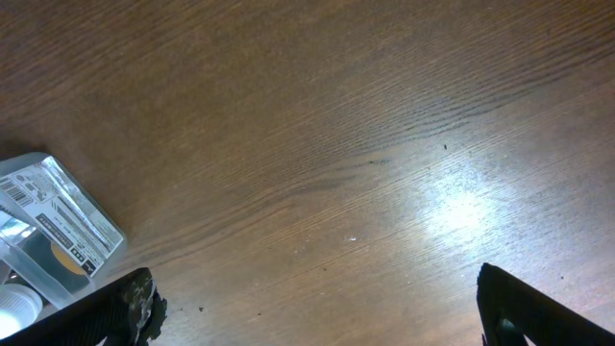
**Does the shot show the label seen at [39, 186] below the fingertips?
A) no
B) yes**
A)

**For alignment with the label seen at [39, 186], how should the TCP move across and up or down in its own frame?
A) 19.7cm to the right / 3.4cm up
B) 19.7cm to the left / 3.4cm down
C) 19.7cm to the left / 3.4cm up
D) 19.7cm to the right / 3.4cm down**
B)

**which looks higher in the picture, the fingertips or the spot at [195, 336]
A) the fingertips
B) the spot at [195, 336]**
A)

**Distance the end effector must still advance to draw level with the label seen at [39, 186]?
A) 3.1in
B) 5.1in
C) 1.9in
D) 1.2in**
B)

